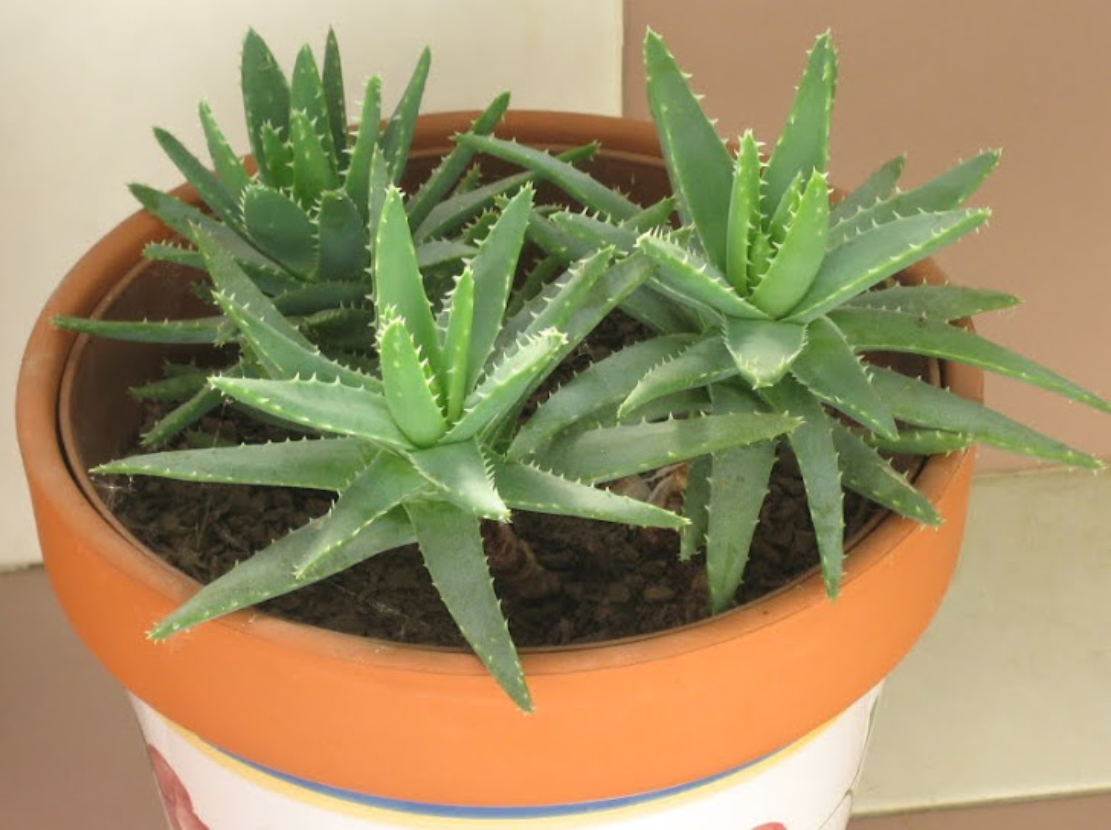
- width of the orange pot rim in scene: 26.4 cm
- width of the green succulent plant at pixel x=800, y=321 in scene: 17.1 cm
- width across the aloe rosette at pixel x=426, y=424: 20.4 cm
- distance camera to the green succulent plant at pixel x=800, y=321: 69.3 cm
